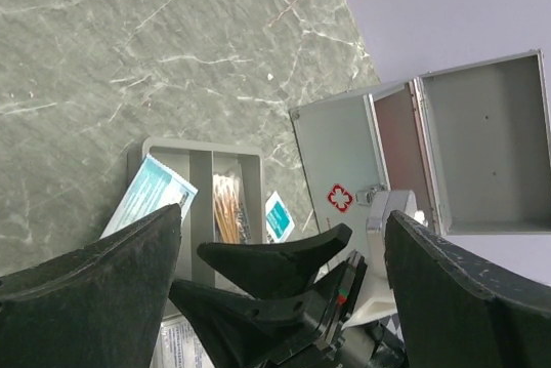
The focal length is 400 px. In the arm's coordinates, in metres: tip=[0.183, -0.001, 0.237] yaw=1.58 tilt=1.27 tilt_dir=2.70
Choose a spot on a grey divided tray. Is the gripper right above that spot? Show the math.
Grey divided tray: at (196, 161)
Going straight down, the gripper lands at: (28, 220)
Error right in the image ~ 0.135 m
Error up in the image ~ 0.061 m
Image right, in the arm's axes = (cos(yaw), sin(yaw)) = (cos(1.58), sin(1.58)) = (-0.009, 1.000)
Image up, in the arm's axes = (-sin(yaw), cos(yaw)) = (-1.000, -0.009)
Move = error right * image right + error up * image up = 0.135 * (-0.009, 1.000) + 0.061 * (-1.000, -0.009) = (-0.062, 0.134) m
New position = tip + move = (0.183, -0.001) + (-0.062, 0.134) = (0.121, 0.133) m
Length of the move = sqrt((-0.062)**2 + 0.134**2) = 0.148 m
Lined up (within 0.02 m)? 0.148 >= 0.02, so no
